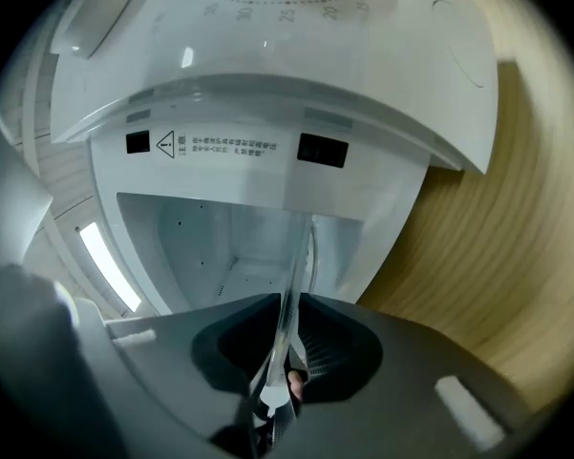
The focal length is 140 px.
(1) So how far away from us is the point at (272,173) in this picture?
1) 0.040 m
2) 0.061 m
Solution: 2)
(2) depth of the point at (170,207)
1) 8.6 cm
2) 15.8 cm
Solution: 2)
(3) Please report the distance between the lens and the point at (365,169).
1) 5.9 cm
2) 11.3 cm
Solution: 1)
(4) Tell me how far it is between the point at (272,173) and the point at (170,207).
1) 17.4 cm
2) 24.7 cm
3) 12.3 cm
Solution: 1)
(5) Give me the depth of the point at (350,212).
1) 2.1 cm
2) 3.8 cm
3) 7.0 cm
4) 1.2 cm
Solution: 3)
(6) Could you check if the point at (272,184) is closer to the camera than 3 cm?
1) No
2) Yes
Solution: 1)
